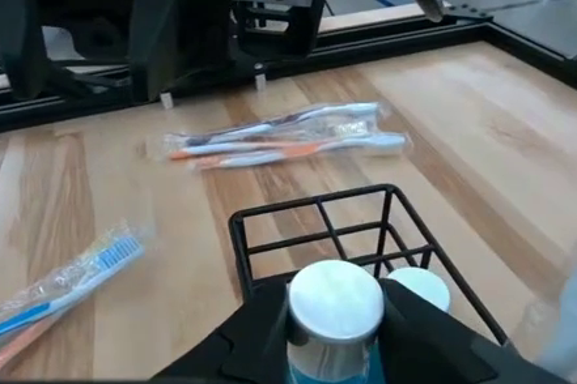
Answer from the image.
<question>Determine which is closer to the fingertips between the blue bottle near (336, 302) and the white cap near (424, 282).</question>
<answer>The blue bottle is closer.</answer>
